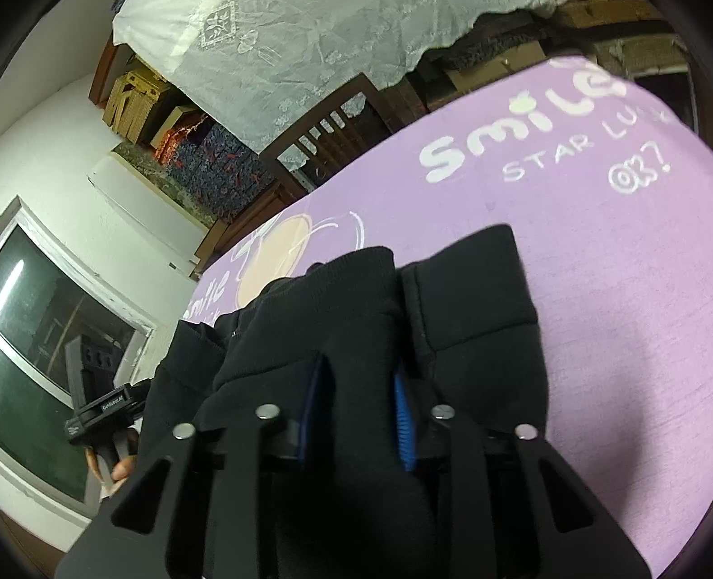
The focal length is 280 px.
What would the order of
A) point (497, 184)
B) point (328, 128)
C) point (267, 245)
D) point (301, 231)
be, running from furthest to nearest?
1. point (328, 128)
2. point (267, 245)
3. point (301, 231)
4. point (497, 184)

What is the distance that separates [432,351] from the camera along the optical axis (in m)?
0.108

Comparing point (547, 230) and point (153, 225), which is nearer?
point (547, 230)

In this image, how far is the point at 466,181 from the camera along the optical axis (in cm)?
19.1

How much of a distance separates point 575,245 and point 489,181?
0.289ft

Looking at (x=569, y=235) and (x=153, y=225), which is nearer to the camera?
(x=569, y=235)

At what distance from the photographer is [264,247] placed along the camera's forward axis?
1.319ft

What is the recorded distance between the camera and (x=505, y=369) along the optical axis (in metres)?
0.090

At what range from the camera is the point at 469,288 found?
0.357 feet

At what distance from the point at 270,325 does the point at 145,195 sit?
144.3 cm

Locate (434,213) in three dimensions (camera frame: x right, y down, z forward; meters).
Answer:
(0.058, -0.056, 0.196)

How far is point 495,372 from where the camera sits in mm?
91

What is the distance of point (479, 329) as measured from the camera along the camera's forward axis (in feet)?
0.328

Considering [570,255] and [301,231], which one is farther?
[301,231]

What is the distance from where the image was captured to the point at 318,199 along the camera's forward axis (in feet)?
1.184

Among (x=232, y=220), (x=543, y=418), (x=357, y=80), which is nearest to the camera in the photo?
(x=543, y=418)

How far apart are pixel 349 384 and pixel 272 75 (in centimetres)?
87.8

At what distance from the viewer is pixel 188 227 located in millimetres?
1221

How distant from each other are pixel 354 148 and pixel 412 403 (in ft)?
2.186

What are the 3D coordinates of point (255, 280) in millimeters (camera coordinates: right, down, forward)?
(-135, -12, 358)

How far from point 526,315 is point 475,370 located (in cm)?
2.9

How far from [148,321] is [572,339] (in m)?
1.438

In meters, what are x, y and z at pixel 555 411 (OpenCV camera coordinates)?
(0.078, 0.048, 0.080)
